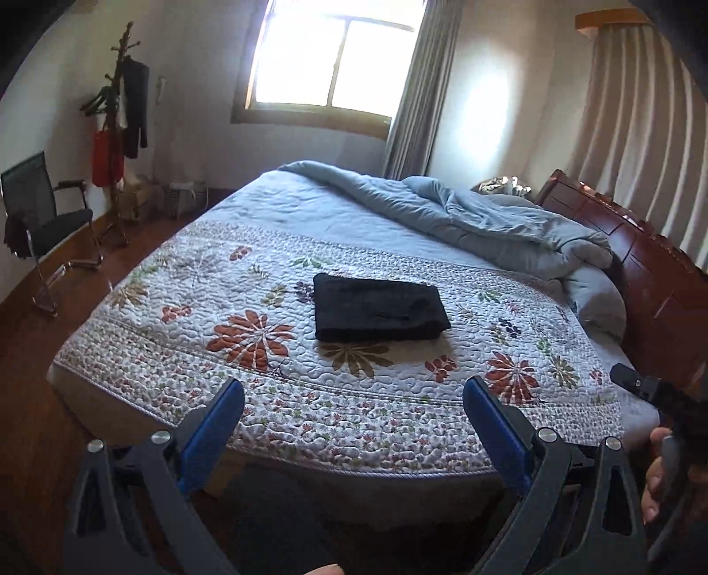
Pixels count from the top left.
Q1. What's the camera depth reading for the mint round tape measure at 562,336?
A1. no mint round tape measure in view

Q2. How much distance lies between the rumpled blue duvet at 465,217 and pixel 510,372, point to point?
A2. ~84.2 centimetres

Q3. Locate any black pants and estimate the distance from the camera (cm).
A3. 379,308, 63.5 centimetres

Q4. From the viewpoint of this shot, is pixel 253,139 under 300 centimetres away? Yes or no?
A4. yes

